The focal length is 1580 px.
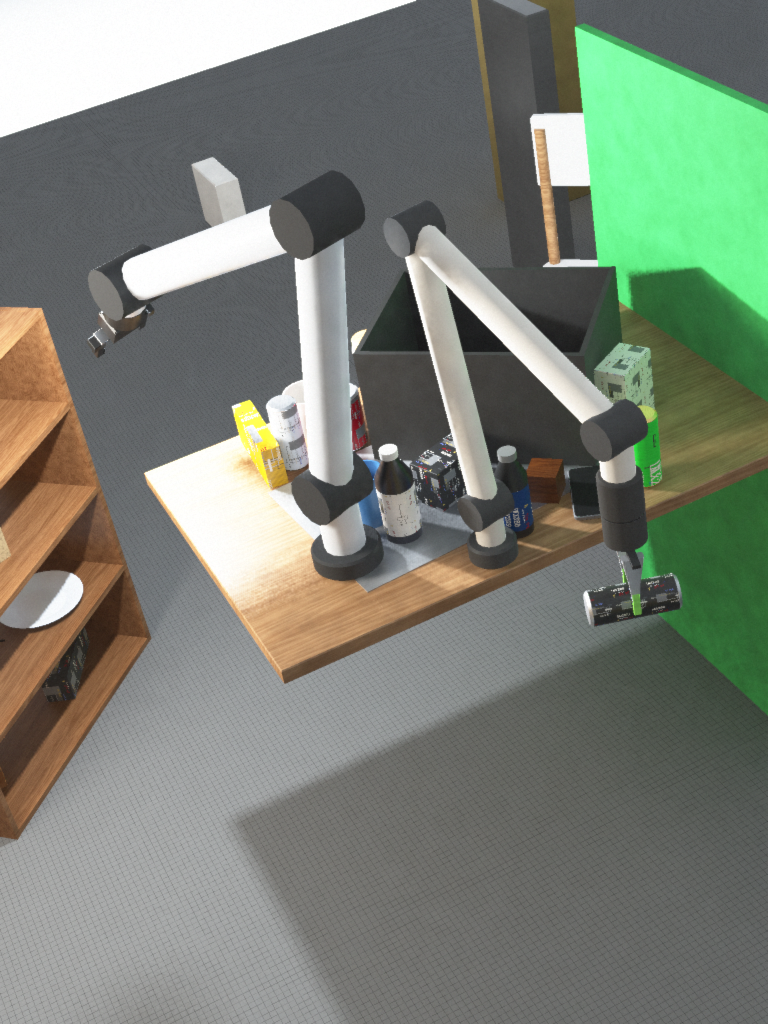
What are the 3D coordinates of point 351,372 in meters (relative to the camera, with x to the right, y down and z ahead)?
(-0.095, -0.409, 4.638)

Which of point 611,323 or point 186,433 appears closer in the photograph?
point 611,323

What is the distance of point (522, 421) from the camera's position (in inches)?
105.67

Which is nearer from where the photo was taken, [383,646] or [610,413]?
[610,413]

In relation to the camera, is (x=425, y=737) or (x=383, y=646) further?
(x=383, y=646)

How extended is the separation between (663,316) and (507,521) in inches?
26.47

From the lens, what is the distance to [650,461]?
2592mm

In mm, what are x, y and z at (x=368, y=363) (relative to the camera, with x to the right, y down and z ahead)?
(-26, -253, 2702)

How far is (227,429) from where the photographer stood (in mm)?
4497

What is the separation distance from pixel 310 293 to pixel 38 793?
162.9 centimetres

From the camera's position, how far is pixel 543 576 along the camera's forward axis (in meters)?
3.731

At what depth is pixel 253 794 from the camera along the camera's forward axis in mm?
3312

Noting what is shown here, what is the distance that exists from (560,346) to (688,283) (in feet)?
0.839

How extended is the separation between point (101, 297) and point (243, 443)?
0.496 m

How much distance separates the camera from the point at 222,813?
3282mm

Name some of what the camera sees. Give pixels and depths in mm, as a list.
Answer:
- can [622,604]: 2249 mm

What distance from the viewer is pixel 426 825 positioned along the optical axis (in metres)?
3.161

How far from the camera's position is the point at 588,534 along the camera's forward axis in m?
2.553
